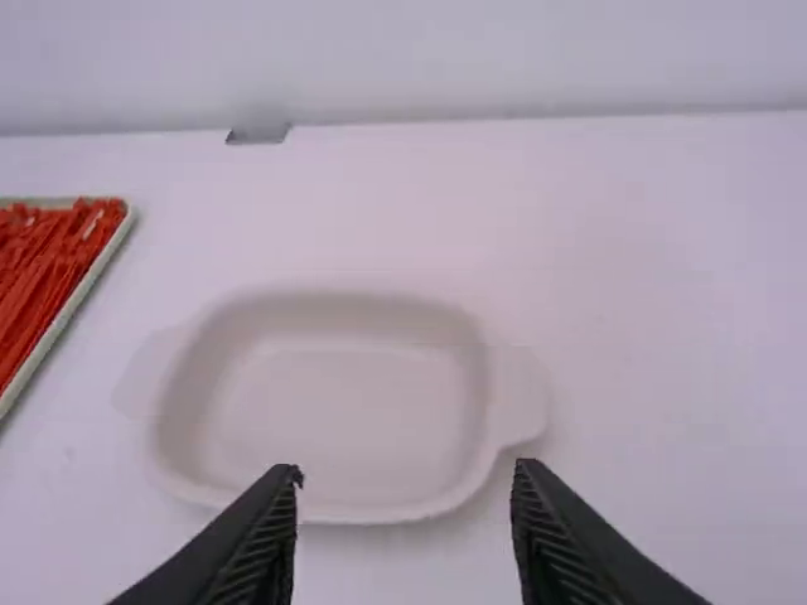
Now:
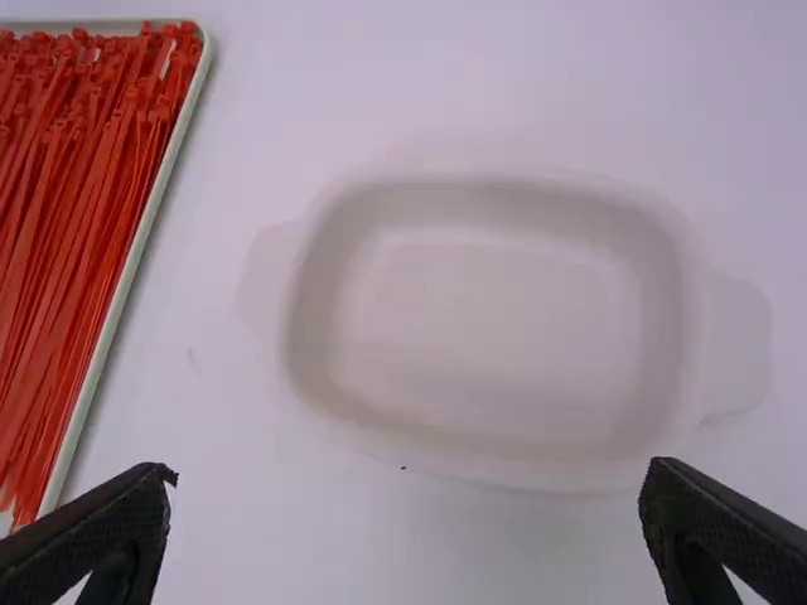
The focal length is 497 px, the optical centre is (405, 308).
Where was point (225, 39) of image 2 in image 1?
[146, 211]
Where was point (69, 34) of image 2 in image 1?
[9, 208]
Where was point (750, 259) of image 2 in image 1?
[542, 346]
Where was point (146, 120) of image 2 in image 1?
[64, 263]
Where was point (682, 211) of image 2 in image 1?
[492, 316]
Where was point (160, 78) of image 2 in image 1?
[84, 236]
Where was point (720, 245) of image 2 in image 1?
[520, 338]
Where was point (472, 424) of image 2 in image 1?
[325, 491]
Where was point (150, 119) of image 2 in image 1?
[68, 262]
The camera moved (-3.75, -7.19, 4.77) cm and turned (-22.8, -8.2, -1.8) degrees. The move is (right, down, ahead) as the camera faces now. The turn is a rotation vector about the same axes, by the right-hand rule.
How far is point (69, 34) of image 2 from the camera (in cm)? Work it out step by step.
Match in image 1: (9, 208)
Lens distortion: small
Corrected for the turn = (9, 208) rotated by (22.8, 8.2, 1.8) degrees = (65, -18)
Disparity in y = -18 - 34 = -52 px
Pixels from centre = -18 - 308 = -326 px
Depth = (focal length × move down - pixels from centre × move ahead) / disparity = (497 × (-7.19) - (-326) × 4.77) / (-52) = (-3573.43 - (-1555.02)) / (-52) = -2018.41 / (-52) = 38.8 cm
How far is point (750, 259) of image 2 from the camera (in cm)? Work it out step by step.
Match in image 1: (542, 346)
Lens distortion: small
Corrected for the turn = (542, 346) rotated by (22.8, 8.2, 1.8) degrees = (634, 145)
Disparity in x = 634 - 750 = -116 px
Pixels from centre = 634 - 405 = 229 px
Depth = (focal length × move right - pixels from centre × move ahead) / disparity = (497 × (-3.75) - 229 × 4.77) / (-116) = (-1863.75 - 1092.33) / (-116) = -2956.08 / (-116) = 25.5 cm
